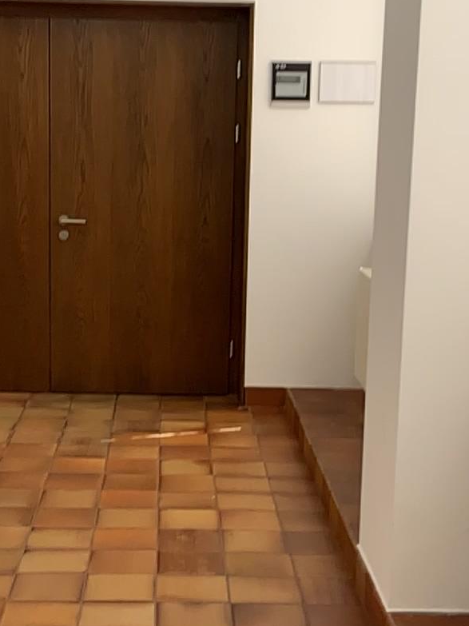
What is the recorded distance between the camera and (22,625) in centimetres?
399

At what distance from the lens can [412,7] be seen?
149 inches

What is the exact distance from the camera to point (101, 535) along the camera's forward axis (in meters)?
4.86

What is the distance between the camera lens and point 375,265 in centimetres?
397

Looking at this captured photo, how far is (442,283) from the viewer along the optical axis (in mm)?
3821

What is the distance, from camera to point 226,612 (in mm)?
4182

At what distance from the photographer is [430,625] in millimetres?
3914

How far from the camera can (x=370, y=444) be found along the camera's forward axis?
3.93m
